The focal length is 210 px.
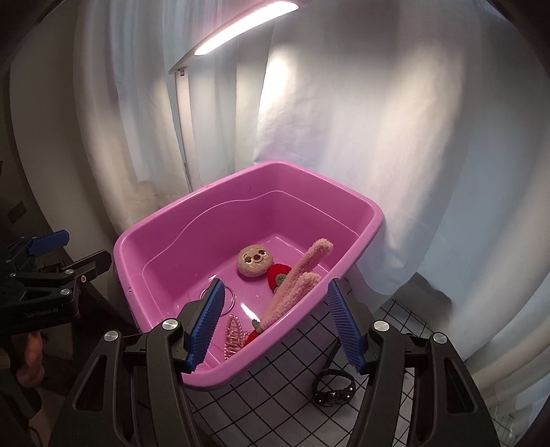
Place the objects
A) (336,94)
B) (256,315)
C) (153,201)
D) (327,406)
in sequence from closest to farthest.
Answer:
(327,406), (336,94), (256,315), (153,201)

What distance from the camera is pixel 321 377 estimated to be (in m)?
0.276

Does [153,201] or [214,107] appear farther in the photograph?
[153,201]

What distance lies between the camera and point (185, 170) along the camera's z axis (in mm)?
512

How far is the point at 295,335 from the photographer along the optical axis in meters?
0.349

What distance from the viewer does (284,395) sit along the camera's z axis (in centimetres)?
26.7

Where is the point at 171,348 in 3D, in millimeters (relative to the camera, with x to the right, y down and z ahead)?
(-40, 44, 66)

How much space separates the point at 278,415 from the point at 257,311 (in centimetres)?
20.0

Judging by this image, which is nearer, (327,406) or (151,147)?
(327,406)

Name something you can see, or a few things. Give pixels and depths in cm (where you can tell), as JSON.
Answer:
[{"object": "black bracelet", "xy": [335, 386]}, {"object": "clip", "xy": [234, 335], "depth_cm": 29.4}, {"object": "tub", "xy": [357, 213], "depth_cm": 34.4}]

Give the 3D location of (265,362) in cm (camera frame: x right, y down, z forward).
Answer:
(-1.8, 21.6, 31.0)

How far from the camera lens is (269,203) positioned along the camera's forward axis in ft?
1.517

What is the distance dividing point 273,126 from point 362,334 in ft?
1.221

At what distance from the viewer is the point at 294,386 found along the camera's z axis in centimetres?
28.0

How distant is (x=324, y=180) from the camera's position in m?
0.369

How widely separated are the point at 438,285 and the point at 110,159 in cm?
77.2

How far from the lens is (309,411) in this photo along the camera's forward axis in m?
0.246

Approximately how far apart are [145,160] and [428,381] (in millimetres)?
637
